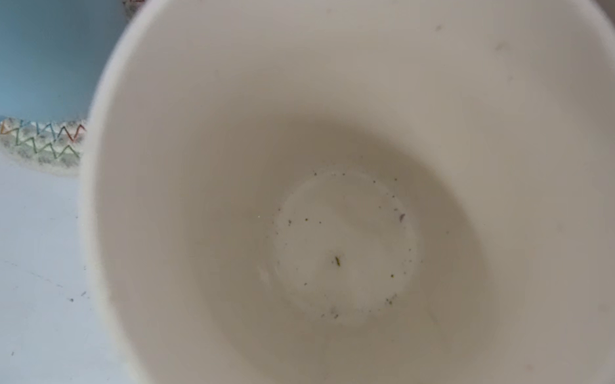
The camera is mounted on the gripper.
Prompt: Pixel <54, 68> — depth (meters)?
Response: 0.16 meters.

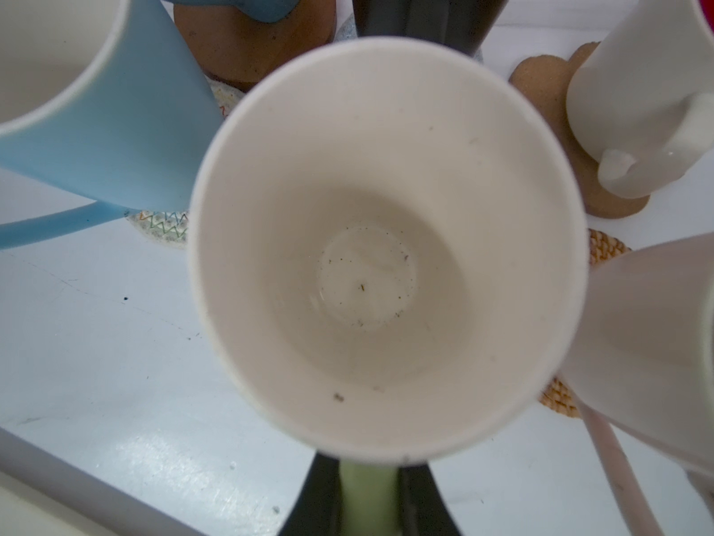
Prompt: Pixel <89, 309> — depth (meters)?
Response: 0.19 meters.

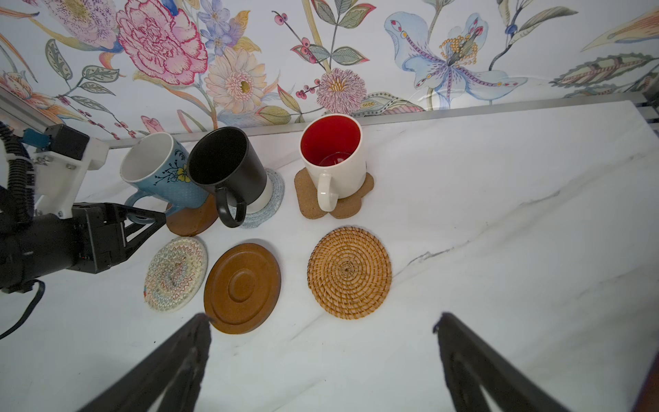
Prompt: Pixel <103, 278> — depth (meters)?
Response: 0.38 meters.

